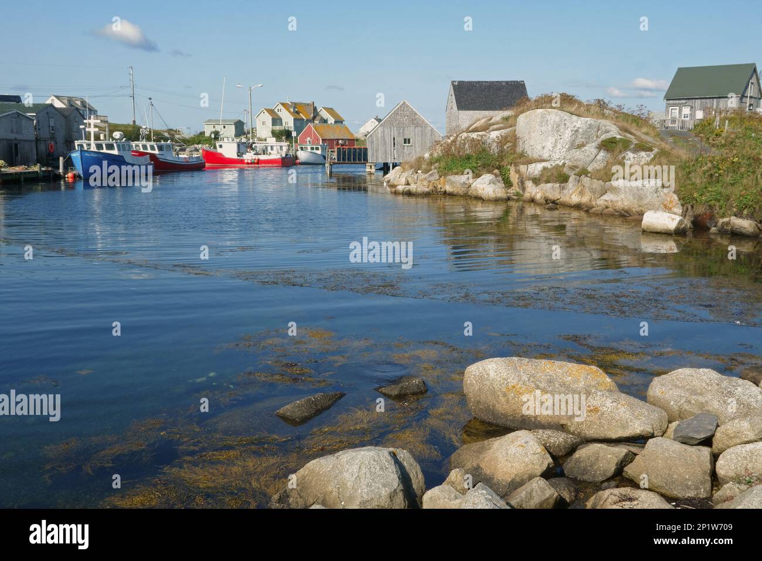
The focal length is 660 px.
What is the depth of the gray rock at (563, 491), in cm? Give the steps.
Opposite edges: (552, 477), (570, 506)
Real span ≈ 34.0 cm
Span in the image = sqrt((570 - 552)^2 + (506 - 477)^2) = 34 px
Distance from the camera = focal length * real span / span in the image = 660 * 34.0 / 34 = 660.0 cm
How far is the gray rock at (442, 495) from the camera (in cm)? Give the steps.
Opposite edges: (422, 496), (463, 496)
Real span ≈ 37.0 cm
Span in the image = 463 - 422 = 41 px
Distance from the camera = focal length * real span / span in the image = 660 * 37.0 / 41 = 595.6 cm
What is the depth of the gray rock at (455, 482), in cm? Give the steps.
Opposite edges: (448, 472), (471, 487)
Real span ≈ 26.8 cm
Span in the image = sqrt((471 - 448)^2 + (487 - 472)^2) = 27 px
Distance from the camera = focal length * real span / span in the image = 660 * 26.8 / 27 = 655.1 cm
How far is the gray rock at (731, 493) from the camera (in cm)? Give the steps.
Opposite edges: (713, 506), (748, 484)
Real span ≈ 39.6 cm
Span in the image = sqrt((748 - 713)^2 + (506 - 484)^2) = 41 px
Distance from the camera = focal length * real span / span in the image = 660 * 39.6 / 41 = 637.5 cm
